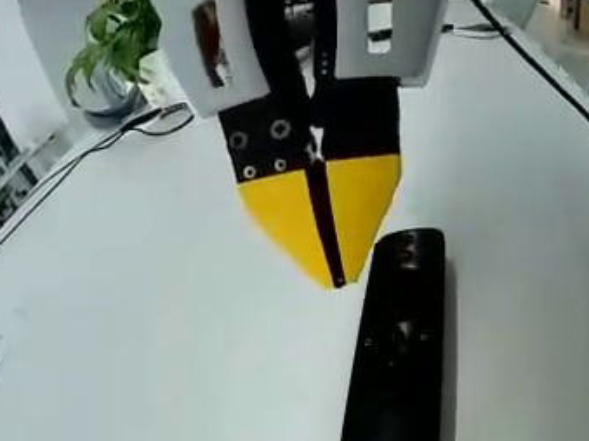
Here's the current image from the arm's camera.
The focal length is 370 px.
From the camera, how far is the spot at pixel x=141, y=169 (cm)?
45.4 cm
What's the camera depth reading for the spot at pixel x=233, y=289 (cm)?
21.9 cm
The spot at pixel x=511, y=82 farther than the spot at pixel x=136, y=282 by (cm)?
9.4 cm
Which is the far one, the spot at pixel x=555, y=153 or the spot at pixel x=553, y=87?
the spot at pixel x=553, y=87
Checking: how far is the spot at pixel x=141, y=169 from the spot at pixel x=136, y=282 (cm)?
23.6 cm
What's the z-distance of the spot at pixel x=475, y=28 from the camera (cm)?
59.8 cm
Measure the straight-line distance from the spot at pixel x=553, y=87 to the spot at pixel x=511, y=82. Measure in cm.
5.0 cm
